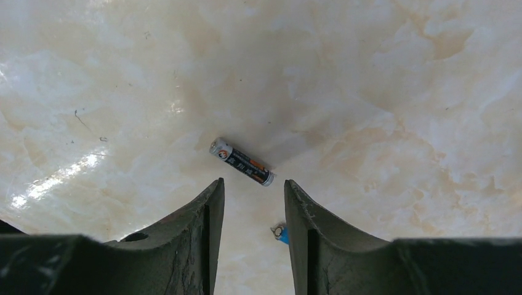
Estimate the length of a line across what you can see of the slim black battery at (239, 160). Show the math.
Real size ≈ 4.5 cm
Opposite edges: (212, 143), (272, 181)
Size in the image = √((272 − 212)² + (181 − 143)²) = 71 px
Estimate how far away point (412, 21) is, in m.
0.13
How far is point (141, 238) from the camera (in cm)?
7.1
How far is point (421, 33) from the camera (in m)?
0.13
